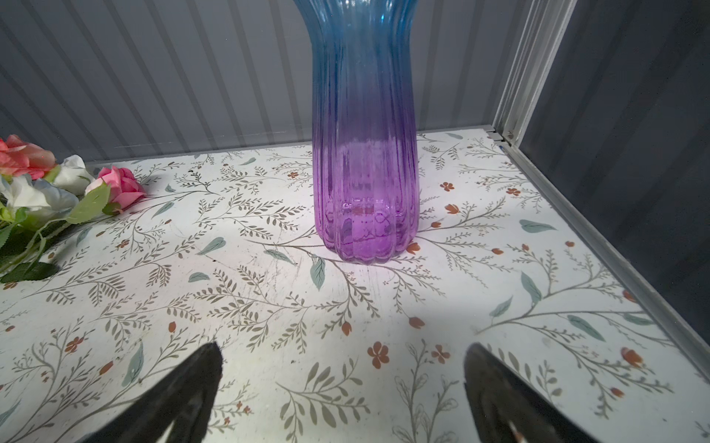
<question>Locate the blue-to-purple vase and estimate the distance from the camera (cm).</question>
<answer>(365, 161), 18.1 centimeters</answer>
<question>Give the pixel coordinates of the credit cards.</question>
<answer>Not visible</answer>
